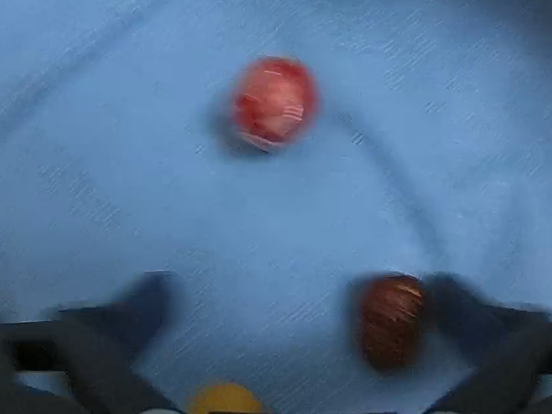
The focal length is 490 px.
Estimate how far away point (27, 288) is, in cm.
15.2
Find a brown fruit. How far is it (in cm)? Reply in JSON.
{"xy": [391, 305], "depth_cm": 13.6}
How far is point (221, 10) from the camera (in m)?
0.183
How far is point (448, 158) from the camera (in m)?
0.157
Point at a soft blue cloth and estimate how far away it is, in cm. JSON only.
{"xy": [530, 125], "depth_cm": 16.0}
